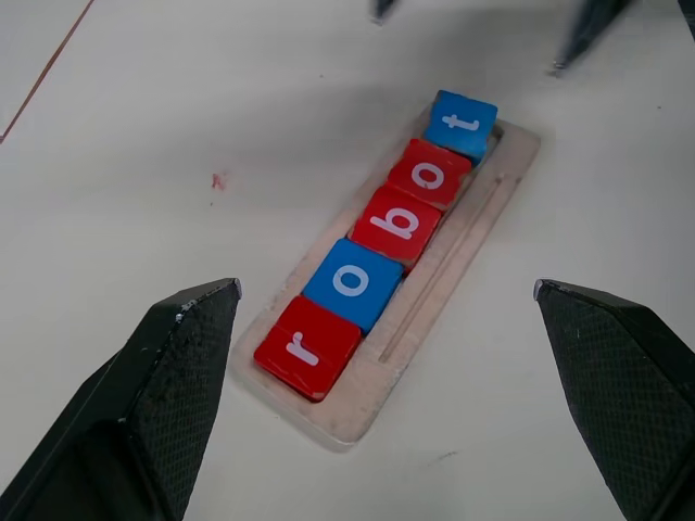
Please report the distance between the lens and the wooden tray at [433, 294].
7.2 in
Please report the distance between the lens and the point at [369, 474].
6.0 in
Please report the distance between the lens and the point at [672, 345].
2.6 in
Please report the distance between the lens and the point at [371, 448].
6.2 in
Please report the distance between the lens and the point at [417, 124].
9.0 in
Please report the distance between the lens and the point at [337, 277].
7.1 in
